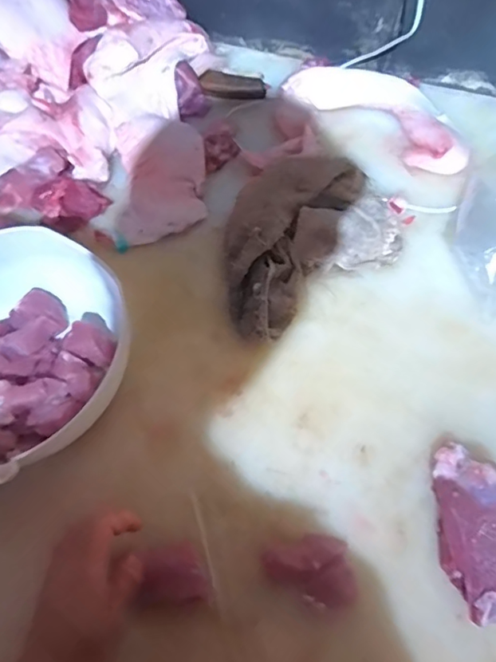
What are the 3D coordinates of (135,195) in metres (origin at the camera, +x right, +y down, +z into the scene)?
(-0.130, -0.157, 0.616)

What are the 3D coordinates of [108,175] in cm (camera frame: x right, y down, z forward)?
(-16.6, -18.5, 63.3)

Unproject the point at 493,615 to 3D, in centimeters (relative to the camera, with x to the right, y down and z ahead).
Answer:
(20.4, 23.7, 44.1)

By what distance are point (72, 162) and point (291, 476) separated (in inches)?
17.28

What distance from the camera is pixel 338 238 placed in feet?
1.871

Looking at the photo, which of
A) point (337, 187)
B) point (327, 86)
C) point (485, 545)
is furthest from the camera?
point (327, 86)

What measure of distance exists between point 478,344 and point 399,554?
235 millimetres

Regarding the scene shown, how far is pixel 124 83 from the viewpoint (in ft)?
2.105

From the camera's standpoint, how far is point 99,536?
0.416m

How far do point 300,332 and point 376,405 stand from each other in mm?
109

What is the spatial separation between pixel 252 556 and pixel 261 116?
1.712ft

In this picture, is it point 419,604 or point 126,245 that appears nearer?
point 419,604

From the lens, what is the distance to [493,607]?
0.441m

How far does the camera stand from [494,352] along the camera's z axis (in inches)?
22.32

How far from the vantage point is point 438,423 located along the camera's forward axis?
541mm

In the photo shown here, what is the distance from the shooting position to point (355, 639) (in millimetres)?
455

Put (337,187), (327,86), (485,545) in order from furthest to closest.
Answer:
(327,86) → (337,187) → (485,545)

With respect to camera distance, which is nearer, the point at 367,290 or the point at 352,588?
the point at 352,588

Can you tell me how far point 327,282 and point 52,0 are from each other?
49.3cm

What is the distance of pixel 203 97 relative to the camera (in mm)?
683

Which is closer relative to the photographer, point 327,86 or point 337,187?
point 337,187

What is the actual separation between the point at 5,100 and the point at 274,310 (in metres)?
0.411

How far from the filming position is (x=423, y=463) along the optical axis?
52.1cm
